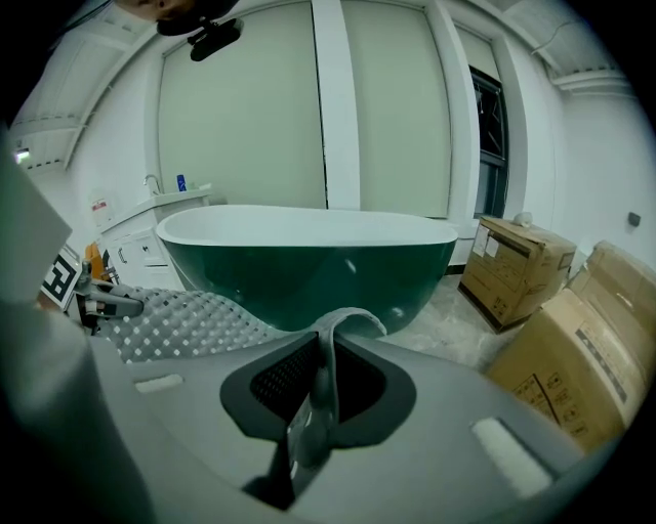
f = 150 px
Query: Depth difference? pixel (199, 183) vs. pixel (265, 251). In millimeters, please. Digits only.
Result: 653
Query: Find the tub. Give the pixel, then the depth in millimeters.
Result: (306, 260), 356 mm
